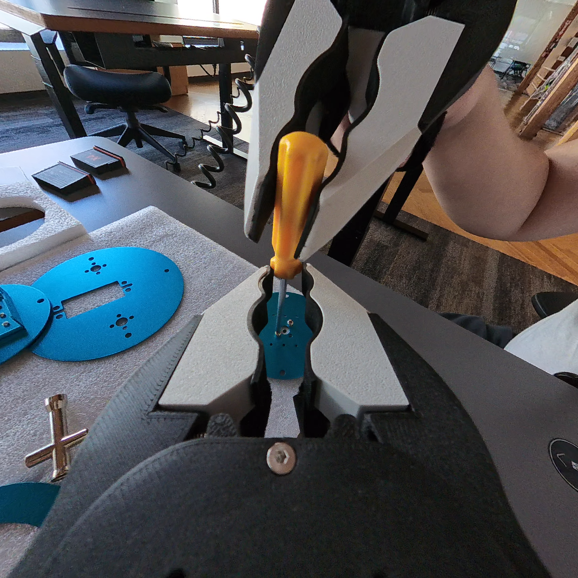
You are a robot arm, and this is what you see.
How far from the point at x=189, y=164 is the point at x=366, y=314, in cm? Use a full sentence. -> As the crow flies, the point at x=366, y=314 to the point at x=189, y=164 is 205.4 cm.
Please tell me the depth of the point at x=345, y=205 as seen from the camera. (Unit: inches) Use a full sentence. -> The z-distance from the camera to the point at x=345, y=205 is 3.7 in.
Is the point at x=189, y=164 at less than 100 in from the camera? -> Yes
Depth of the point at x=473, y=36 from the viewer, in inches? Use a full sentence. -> The range from the camera to the point at x=473, y=36 is 3.4 in.
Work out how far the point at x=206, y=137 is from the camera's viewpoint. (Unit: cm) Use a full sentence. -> The point at x=206, y=137 has a depth from the camera of 208.1 cm.
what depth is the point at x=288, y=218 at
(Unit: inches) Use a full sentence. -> The estimated depth of the point at x=288, y=218 from the camera is 4.0 in.
